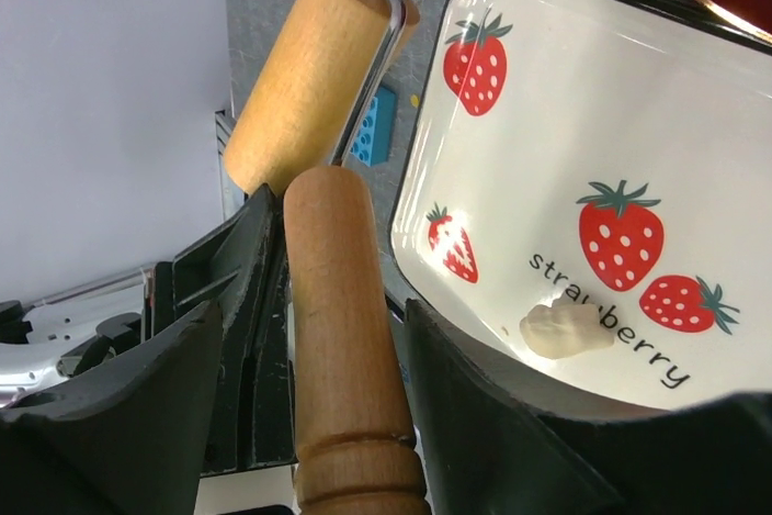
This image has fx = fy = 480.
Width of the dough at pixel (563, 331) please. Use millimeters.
It measures about 46 millimetres.
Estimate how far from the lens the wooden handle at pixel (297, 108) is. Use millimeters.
Estimated at 166 millimetres.
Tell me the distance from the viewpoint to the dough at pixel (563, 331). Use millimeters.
Roughly 285 millimetres.
